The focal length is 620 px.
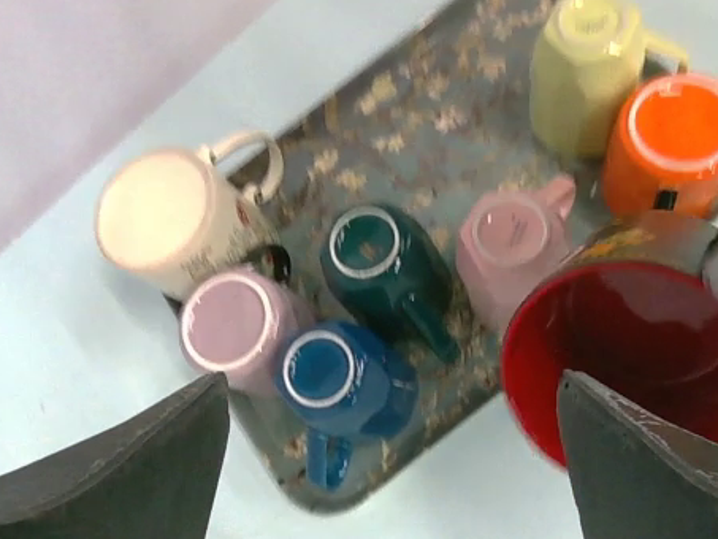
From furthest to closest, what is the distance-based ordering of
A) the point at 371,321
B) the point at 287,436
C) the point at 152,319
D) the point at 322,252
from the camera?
the point at 152,319, the point at 287,436, the point at 371,321, the point at 322,252

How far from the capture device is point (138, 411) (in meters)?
0.544

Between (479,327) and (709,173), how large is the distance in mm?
192

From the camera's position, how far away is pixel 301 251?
545 millimetres

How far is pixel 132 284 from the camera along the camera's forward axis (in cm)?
59.1

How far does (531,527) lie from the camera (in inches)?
16.64

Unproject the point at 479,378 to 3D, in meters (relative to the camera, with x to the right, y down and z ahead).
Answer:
(0.093, 0.083, 0.466)

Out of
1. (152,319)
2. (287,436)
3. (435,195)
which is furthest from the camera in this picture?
(152,319)

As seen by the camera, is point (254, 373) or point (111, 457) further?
point (254, 373)

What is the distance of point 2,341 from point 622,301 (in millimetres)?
568

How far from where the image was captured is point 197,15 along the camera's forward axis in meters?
0.625

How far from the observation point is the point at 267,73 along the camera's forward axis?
0.630 m

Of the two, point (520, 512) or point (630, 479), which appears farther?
point (520, 512)

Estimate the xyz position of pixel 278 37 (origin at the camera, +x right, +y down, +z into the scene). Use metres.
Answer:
(-0.080, -0.232, 0.642)

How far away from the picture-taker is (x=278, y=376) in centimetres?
39.5

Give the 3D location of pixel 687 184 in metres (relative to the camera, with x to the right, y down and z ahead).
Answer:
(0.213, -0.055, 0.392)

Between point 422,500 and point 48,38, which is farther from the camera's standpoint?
point 48,38

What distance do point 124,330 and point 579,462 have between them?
1.704ft

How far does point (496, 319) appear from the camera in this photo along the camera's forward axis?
17.23 inches

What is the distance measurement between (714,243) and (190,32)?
23.05 inches

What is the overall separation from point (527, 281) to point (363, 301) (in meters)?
0.109

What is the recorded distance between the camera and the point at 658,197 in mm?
403

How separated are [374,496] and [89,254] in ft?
1.198
